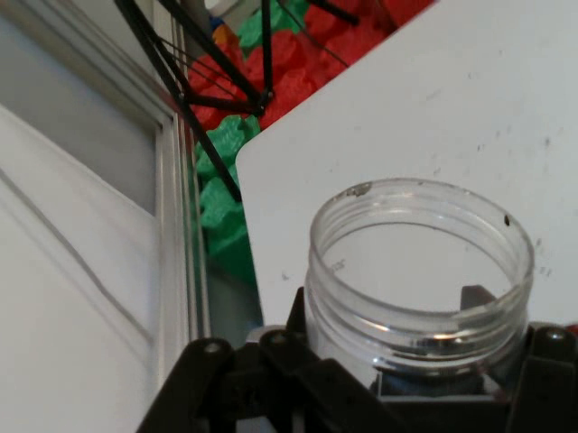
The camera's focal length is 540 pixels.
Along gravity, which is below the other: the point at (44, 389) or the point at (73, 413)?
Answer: Of the point at (44, 389) and the point at (73, 413), the point at (73, 413) is lower.
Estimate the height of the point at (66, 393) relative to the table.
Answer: Measured up from the table, the point at (66, 393) is at 10.3 centimetres.
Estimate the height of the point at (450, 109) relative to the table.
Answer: The point at (450, 109) is 0.0 centimetres above the table.
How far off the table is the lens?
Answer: The camera is 45.0 centimetres above the table.
